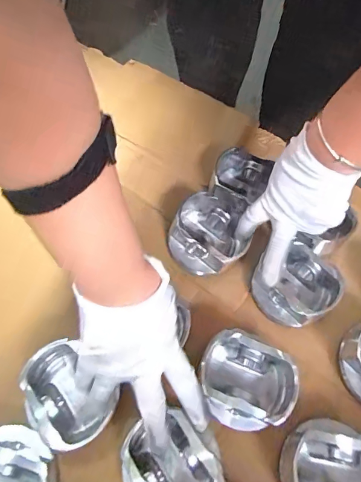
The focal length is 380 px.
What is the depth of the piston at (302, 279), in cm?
45.6
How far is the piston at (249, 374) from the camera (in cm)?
39.1
